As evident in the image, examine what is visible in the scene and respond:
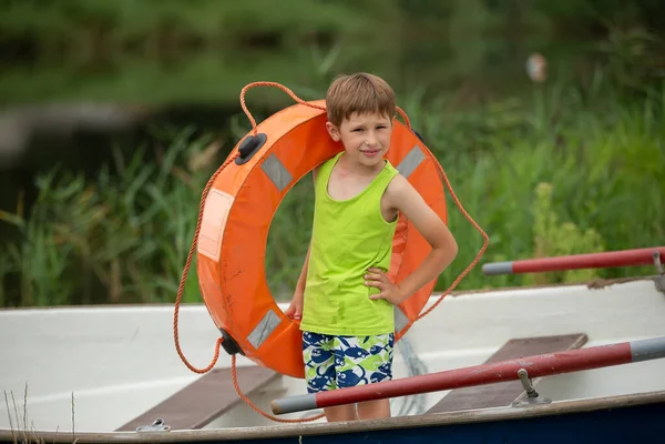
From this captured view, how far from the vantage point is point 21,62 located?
123 feet

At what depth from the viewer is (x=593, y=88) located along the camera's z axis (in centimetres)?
1251

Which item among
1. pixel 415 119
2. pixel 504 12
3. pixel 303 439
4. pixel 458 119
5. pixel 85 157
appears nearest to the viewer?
pixel 303 439

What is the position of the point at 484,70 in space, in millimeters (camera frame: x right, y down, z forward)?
(1958, -1944, 28687)

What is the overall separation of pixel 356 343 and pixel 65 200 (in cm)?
768

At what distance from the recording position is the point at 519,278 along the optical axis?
9820 mm

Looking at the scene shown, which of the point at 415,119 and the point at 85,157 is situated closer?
the point at 415,119

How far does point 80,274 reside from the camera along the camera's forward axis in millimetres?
11859

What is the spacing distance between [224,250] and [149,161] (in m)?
11.9

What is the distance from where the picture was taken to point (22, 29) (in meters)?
41.9

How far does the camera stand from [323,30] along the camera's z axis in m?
47.5

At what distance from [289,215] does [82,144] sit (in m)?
9.55

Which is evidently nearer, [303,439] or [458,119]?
[303,439]

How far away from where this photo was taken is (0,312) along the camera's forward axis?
7766 mm

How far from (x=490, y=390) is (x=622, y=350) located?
1.35m

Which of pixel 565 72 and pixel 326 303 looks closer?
pixel 326 303

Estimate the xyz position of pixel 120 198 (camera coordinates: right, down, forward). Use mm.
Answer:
(-1126, -126, 11844)

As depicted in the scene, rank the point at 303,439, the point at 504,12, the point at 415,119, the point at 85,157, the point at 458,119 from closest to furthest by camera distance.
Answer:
the point at 303,439 < the point at 415,119 < the point at 458,119 < the point at 85,157 < the point at 504,12

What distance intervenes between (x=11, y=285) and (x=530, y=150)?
9.19 feet

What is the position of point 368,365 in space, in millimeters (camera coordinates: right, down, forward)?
(91, 361, 5613)

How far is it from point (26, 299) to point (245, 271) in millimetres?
5099

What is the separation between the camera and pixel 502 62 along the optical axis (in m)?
31.4

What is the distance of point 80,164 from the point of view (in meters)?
18.3
